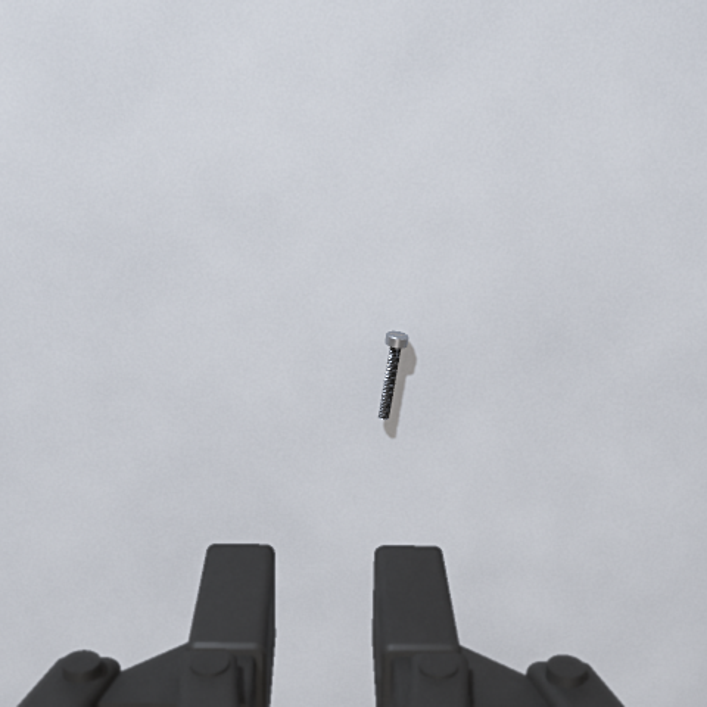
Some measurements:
Q: how far are the fingertips from the bolt seen at x=395, y=348 in meters? Tell me briefly.
Answer:
0.124 m, roughly.
How far vertically does pixel x=560, y=183 sit from the gripper's forward line, in the gripper's own frame in meters? Tell me briefly.
Answer:
I'd say 0.035 m up.
Distance of pixel x=211, y=454 from the gripper fingertips in meters? Tell me briefly.
Answer:
0.136 m from the fingertips.
what's the side-to-side gap from the fingers to pixel x=560, y=183
In meters, please. Tell me briefly.
Answer:
From here, 0.056 m to the right.
